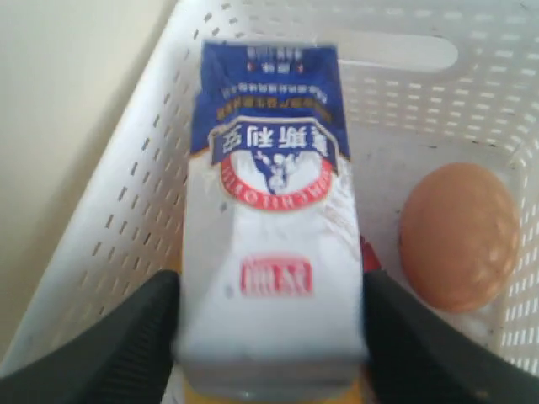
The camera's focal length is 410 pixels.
1. Toward the milk carton seen at <269, 194>: must the egg shift left or right in the frame?
left
2. The milk carton seen at <269, 194> doesn't move. Which way, right or left, does the lattice basket seen at <126, 219> need to travel in the image to reach it?
right
